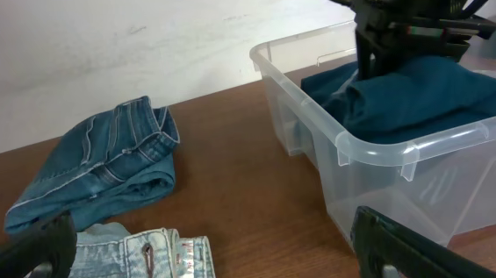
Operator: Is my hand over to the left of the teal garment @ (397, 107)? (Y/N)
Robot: Y.
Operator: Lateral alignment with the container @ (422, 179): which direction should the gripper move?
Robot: Right.
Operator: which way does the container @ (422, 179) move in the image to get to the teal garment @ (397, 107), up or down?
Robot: Up.
